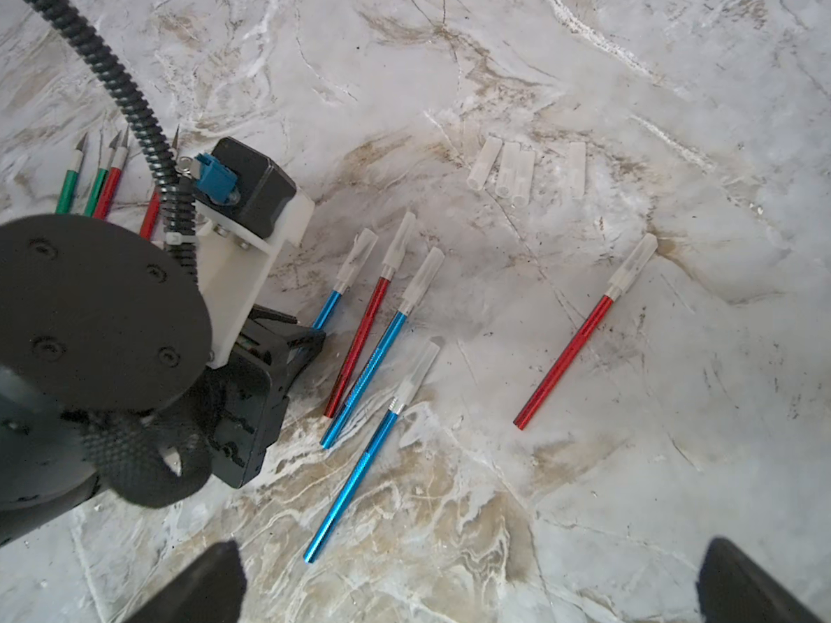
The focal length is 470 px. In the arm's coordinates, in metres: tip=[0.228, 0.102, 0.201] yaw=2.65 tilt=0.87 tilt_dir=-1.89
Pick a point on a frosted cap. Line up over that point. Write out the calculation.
Frosted cap: pixel (624, 277)
Where the gripper would land: (540, 529)
Gap right in the image ≈ 0.060 m
Gap up in the image ≈ 0.136 m
Image right, in the arm's axes = (cos(yaw), sin(yaw)) = (cos(2.65), sin(2.65)) = (-0.882, 0.472)
Image up, in the arm's axes = (-sin(yaw), cos(yaw)) = (-0.472, -0.882)
Move = gap right × image right + gap up × image up = 0.060 × (-0.882, 0.472) + 0.136 × (-0.472, -0.882) = (-0.117, -0.092) m
Goal = tip + move = (0.228, 0.102) + (-0.117, -0.092) = (0.111, 0.010) m
Length of the move = √((-0.117)² + (-0.092)²) = 0.149 m
Lined up before moving (within 0.02 m)? 0.149 ≥ 0.02, so no
